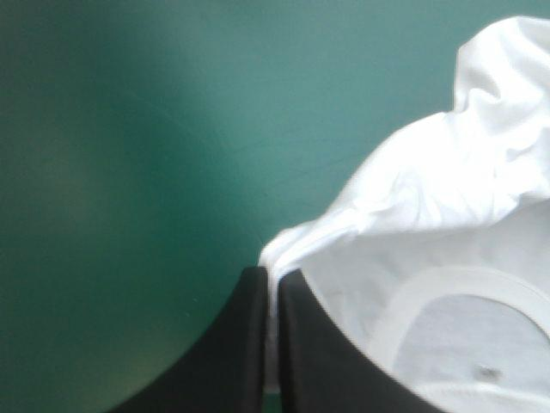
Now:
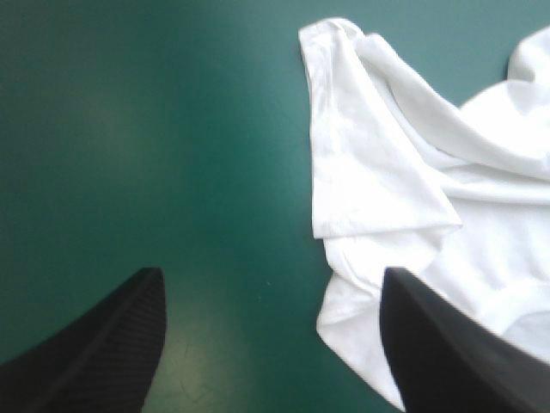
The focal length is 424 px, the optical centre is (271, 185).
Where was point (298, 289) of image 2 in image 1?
[219, 299]
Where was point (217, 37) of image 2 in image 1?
[136, 80]
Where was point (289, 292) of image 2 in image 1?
[211, 303]
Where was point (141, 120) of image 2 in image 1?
[67, 158]
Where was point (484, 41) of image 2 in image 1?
[361, 71]
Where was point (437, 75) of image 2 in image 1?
[326, 101]
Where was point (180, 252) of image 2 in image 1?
[106, 277]
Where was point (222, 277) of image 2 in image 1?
[148, 296]
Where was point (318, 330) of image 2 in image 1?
hidden
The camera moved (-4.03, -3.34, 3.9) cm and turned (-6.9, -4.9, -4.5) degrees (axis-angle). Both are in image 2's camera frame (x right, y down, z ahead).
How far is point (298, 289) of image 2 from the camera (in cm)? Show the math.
Same point in image 1: (219, 299)
Lens distortion: small
With the camera's turn undone = (219, 299) rotated by (6.9, 4.9, 4.5) degrees = (250, 242)
Shift in x = 250 - 298 = -48 px
Pixels from centre = 250 - 271 = -21 px
Depth = (focal length * move right - pixels from centre * move ahead) / shift = (424 * (-4.03) - (-21) * 3.9) / (-48) = (-1708.72 - (-81.9)) / (-48) = -1626.82 / (-48) = 33.9 cm
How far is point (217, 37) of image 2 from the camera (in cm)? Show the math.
Same point in image 1: (136, 80)
Lens distortion: small
With the camera's turn undone = (136, 80) rotated by (6.9, 4.9, 4.5) degrees = (181, 18)
Shift in x = 181 - 217 = -36 px
Pixels from centre = 181 - 271 = -90 px
Depth = (focal length * move right - pixels from centre * move ahead) / shift = (424 * (-4.03) - (-90) * 3.9) / (-36) = (-1708.72 - (-351)) / (-36) = -1357.72 / (-36) = 37.7 cm
